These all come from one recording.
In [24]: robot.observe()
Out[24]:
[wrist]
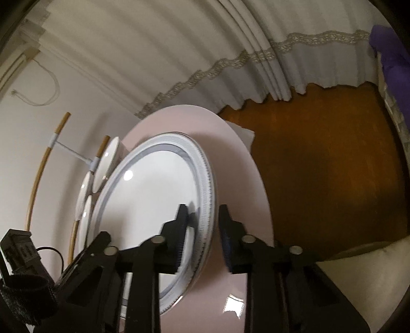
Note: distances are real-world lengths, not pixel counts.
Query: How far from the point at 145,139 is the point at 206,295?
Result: 0.292 metres.
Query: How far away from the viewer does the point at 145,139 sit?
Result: 0.307 metres.
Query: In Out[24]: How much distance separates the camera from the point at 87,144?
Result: 1.249 metres.
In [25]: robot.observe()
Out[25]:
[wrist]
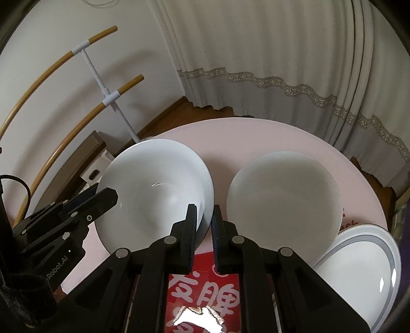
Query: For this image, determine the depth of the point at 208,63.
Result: 1.024 metres.
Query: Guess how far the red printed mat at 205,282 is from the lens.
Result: 0.140 metres.
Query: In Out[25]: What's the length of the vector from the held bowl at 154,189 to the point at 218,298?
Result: 0.143 metres.
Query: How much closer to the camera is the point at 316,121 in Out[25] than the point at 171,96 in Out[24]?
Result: 0.443 metres.
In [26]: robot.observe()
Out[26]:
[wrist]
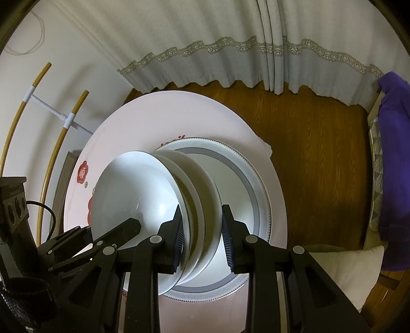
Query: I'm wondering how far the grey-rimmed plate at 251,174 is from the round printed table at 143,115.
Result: 0.263 metres.
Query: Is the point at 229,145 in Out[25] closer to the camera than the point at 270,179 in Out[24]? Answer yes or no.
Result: Yes.
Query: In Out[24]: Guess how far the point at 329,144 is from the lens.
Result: 0.636 metres.
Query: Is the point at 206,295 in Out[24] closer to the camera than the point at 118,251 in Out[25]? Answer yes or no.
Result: No.
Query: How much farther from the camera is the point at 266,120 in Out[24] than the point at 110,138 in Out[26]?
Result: 0.633 metres.
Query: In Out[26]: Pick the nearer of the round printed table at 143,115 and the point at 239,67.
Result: The round printed table at 143,115.
